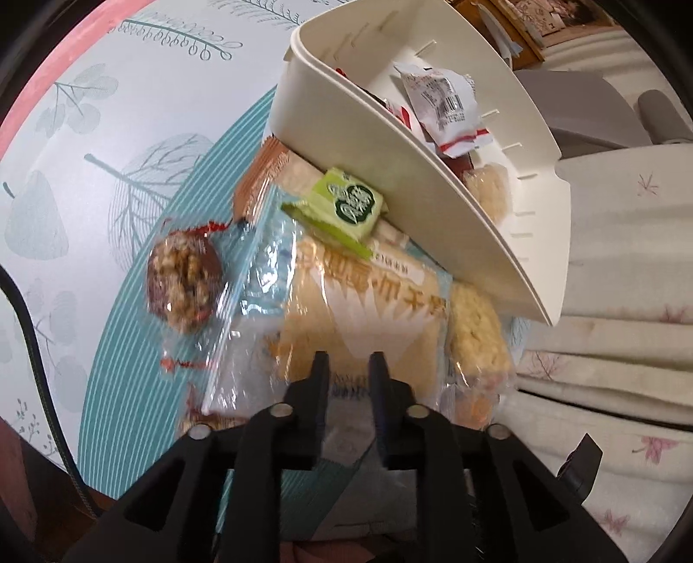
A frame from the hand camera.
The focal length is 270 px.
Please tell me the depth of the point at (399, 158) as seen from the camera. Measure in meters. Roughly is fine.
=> 0.13
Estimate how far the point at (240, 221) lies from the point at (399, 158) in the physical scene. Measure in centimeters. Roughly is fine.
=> 10
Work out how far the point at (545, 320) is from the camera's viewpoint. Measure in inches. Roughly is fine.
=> 8
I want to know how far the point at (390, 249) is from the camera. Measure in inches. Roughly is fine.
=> 7
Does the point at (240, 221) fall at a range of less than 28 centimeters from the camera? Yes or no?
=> yes
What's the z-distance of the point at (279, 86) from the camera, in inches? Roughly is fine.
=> 4
